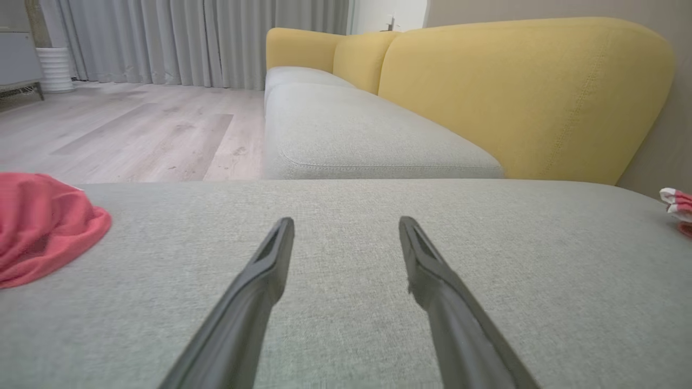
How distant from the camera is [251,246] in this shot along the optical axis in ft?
0.682

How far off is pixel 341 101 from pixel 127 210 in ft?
2.600

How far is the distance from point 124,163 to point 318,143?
1.121 metres

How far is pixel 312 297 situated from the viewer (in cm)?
17.1

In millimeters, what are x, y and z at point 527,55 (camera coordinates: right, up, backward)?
(449, 371, -632)

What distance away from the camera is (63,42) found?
2492 millimetres

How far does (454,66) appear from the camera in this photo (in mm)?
884

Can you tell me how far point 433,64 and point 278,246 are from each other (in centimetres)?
113.5

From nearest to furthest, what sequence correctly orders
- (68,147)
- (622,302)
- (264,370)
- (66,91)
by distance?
(264,370), (622,302), (68,147), (66,91)

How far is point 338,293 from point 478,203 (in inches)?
8.75

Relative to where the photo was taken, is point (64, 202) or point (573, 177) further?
point (573, 177)

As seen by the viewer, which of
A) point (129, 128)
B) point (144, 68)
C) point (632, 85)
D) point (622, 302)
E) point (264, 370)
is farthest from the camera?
point (144, 68)

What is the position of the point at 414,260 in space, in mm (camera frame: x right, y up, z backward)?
(22, -17, -83)

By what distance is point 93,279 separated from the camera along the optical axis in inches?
6.55

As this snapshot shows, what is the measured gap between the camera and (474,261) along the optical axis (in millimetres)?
216

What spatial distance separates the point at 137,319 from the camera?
14.6 centimetres

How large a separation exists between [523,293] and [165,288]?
24.7cm

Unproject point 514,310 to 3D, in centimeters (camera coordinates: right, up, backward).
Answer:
(11.5, -7.1, -17.6)

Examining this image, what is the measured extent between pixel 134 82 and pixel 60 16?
85.1 centimetres

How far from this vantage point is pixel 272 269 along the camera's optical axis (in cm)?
7.7

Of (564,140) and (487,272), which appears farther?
(564,140)

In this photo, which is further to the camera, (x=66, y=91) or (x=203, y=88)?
(x=203, y=88)

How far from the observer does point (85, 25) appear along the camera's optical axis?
2.536 m
